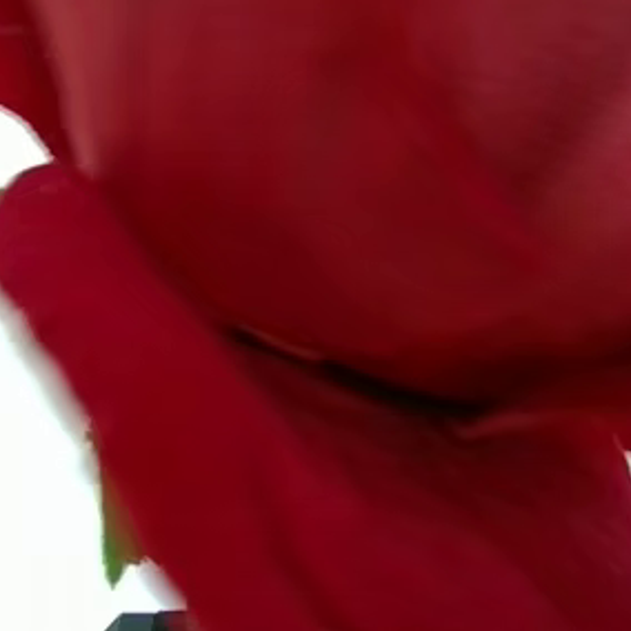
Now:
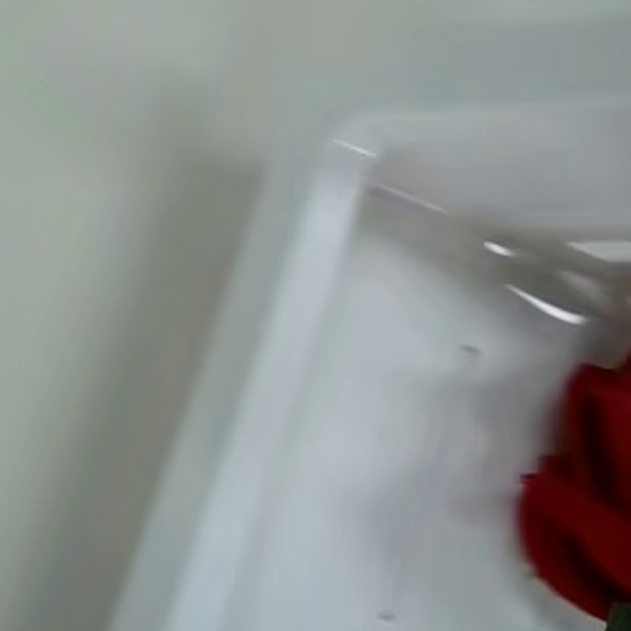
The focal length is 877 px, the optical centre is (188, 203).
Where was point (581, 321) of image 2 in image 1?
out of view
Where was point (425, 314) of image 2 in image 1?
out of view
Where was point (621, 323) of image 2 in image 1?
out of view
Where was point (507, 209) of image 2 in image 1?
out of view
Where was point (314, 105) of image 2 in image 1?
out of view
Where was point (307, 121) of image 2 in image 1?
out of view
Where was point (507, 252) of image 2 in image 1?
out of view
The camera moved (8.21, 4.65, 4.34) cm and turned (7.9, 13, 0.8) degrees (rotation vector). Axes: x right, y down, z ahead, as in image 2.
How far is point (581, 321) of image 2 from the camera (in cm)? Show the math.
Match in image 1: out of view, so can't triangulate
Estimated depth: about 23.4 cm
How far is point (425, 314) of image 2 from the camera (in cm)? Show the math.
Match in image 1: out of view, so can't triangulate
Estimated depth: about 22.9 cm
